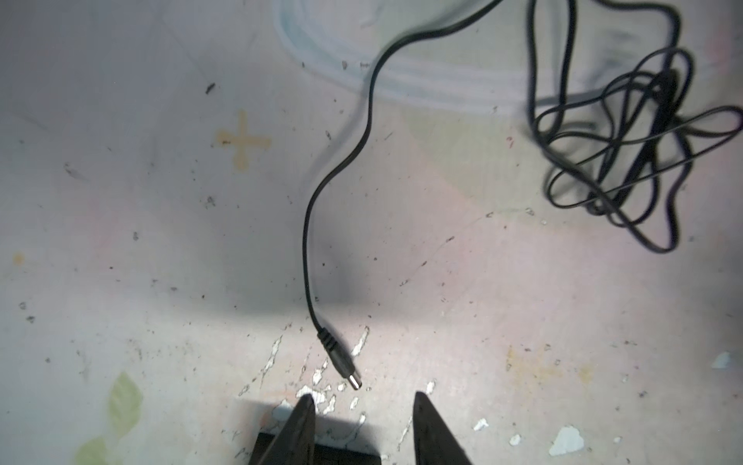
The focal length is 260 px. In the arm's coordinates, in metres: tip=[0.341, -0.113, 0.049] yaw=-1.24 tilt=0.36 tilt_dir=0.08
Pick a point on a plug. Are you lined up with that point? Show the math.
Plug: at (341, 359)
Where the gripper would land: (351, 350)
Offset right in the image ≈ -0.006 m
Offset up in the image ≈ -0.004 m
Image right, in the arm's axes = (cos(yaw), sin(yaw)) = (cos(-1.24), sin(-1.24)) = (0.325, -0.946)
Image up, in the arm's axes = (-sin(yaw), cos(yaw)) = (0.946, 0.325)
Move = offset right × image right + offset up × image up = -0.006 × (0.325, -0.946) + (-0.004) × (0.946, 0.325) = (-0.006, 0.004) m
Goal = tip + move = (0.341, -0.113) + (-0.006, 0.004) = (0.335, -0.109) m
Distance to move = √((-0.006)² + 0.004²) = 0.007 m
Lined up (within 0.02 m)? 0.007 < 0.02, so yes
